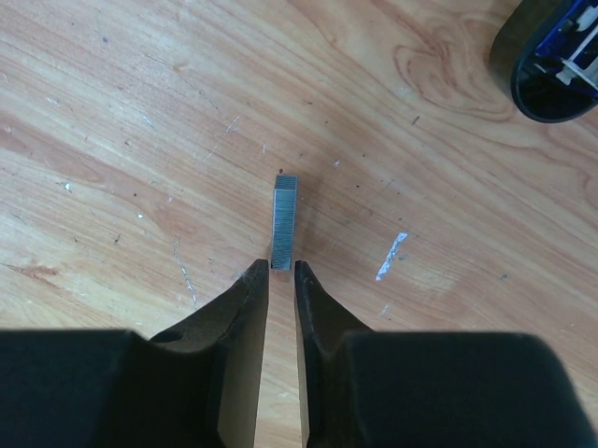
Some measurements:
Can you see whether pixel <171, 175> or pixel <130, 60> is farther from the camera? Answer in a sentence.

Of pixel <171, 175> and pixel <130, 60>, the camera is farther from pixel <171, 175>.

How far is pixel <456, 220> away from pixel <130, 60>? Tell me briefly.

Straight-line distance, pixel <456, 220> to pixel <130, 60>: 0.131 metres.

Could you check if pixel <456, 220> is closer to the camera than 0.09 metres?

Nope.

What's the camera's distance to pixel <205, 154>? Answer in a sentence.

Along the camera's viewing axis, pixel <205, 154> is 0.133 metres out.

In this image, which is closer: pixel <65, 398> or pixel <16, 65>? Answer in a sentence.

Of pixel <65, 398> and pixel <16, 65>, the camera is closer to pixel <65, 398>.

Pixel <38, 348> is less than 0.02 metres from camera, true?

Nope.

